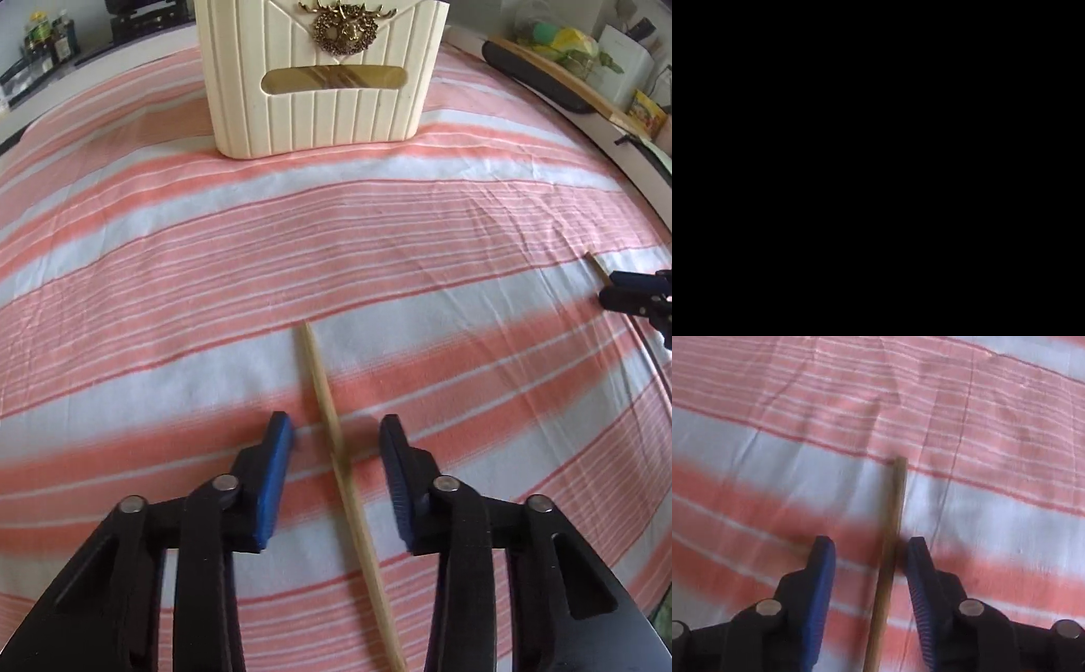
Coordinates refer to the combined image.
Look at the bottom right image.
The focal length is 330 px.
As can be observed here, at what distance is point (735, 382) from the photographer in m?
0.156

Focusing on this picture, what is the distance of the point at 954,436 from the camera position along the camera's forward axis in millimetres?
143

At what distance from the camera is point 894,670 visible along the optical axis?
115 millimetres

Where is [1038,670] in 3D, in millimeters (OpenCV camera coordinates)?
(41, 45, 70)

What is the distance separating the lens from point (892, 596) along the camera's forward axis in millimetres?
124

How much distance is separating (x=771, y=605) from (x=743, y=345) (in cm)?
15.6

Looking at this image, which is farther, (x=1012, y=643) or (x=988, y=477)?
(x=988, y=477)

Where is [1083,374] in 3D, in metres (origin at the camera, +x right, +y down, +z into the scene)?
(0.123, -0.072, 0.153)

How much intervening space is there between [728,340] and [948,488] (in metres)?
0.157

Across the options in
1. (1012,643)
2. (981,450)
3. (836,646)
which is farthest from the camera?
(981,450)

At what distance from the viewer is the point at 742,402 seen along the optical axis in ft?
0.496

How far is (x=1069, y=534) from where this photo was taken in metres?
0.127

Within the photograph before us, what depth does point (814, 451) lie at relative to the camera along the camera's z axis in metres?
0.143

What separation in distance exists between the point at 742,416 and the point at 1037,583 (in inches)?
6.17

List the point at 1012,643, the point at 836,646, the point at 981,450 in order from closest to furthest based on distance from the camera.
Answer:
the point at 1012,643
the point at 836,646
the point at 981,450

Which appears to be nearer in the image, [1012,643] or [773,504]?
[1012,643]

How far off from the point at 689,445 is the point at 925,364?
130 millimetres

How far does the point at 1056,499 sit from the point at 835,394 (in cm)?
11.6

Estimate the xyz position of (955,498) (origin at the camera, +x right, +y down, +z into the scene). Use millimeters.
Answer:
(32, -2, 135)

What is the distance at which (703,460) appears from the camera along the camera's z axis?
14.3cm

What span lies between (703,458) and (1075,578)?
0.594ft

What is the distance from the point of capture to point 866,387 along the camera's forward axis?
0.500ft

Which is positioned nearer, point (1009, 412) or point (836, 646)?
point (836, 646)
